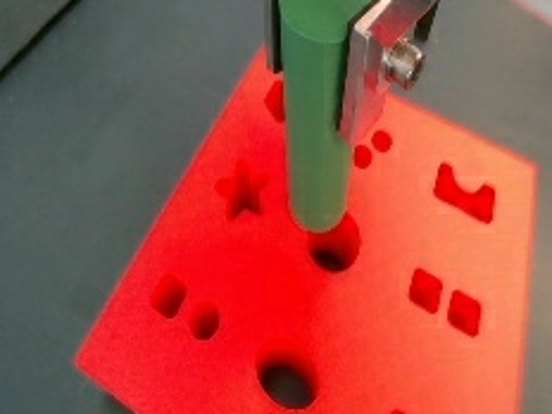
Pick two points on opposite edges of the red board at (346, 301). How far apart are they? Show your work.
Real span: about 22.8 cm
Edge pixels: (164, 210), (519, 388)
Apparent span = sqrt((519 - 164)^2 + (388 - 210)^2) = 397 px
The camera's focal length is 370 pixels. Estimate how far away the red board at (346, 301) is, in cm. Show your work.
Depth = focal length * real span / apparent span = 370 * 22.8 / 397 = 21.2 cm
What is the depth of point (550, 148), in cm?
34.9
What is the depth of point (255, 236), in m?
0.241
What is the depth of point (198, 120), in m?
0.345
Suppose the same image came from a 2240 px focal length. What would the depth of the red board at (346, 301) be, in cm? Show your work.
Depth = focal length * real span / apparent span = 2240 * 22.8 / 397 = 128.6 cm
